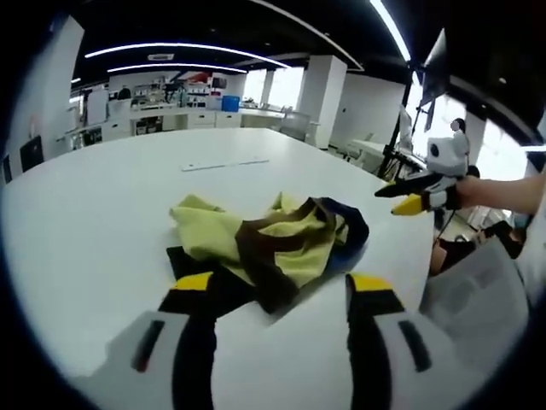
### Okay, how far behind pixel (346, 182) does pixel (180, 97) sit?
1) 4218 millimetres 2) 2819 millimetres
1

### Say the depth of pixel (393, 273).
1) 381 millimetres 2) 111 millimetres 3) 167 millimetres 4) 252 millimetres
4

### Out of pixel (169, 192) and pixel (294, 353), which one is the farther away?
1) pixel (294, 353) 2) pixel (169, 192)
2

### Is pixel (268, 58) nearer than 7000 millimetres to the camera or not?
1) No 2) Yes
2

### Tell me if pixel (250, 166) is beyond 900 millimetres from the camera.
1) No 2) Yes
1

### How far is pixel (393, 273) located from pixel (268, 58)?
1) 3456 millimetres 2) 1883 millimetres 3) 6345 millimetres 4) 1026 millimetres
3

